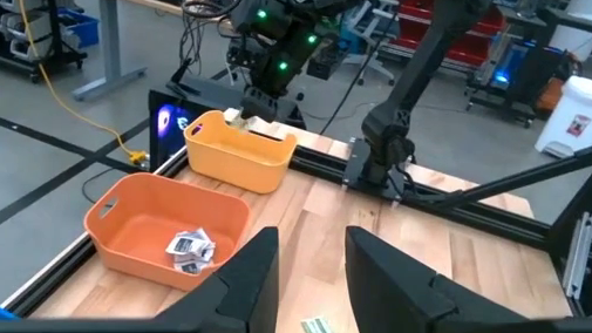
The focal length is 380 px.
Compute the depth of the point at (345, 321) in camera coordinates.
1.7 feet
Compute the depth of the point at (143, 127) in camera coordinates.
7.9 feet
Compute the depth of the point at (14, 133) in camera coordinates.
6.8 feet
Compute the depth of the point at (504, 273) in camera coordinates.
2.2 feet
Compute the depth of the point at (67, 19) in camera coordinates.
9.6 feet
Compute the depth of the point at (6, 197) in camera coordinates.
5.5 feet
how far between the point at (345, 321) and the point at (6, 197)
6.0 feet
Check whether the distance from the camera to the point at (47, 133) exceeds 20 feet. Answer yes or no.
No
